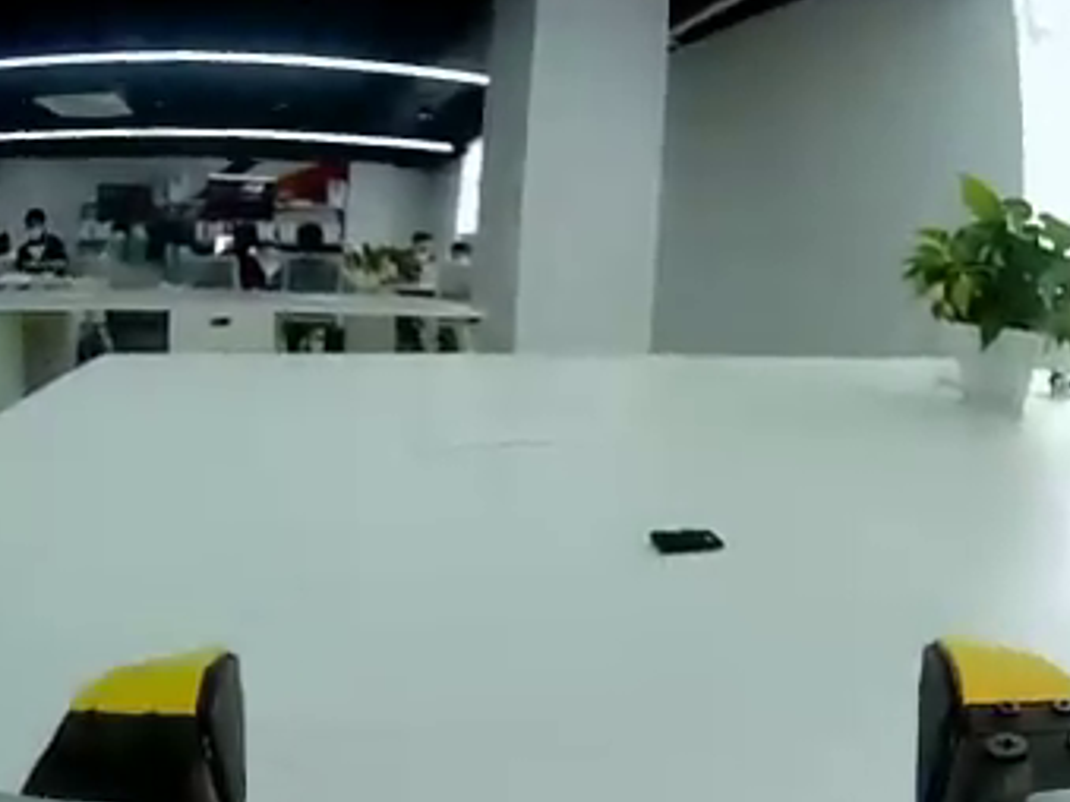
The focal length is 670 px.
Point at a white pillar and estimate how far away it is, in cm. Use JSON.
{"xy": [582, 14], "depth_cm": 328.4}
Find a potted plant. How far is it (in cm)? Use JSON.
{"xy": [1005, 279], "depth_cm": 86.0}
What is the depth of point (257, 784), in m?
0.146
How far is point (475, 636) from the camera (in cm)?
25.4
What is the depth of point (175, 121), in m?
4.826
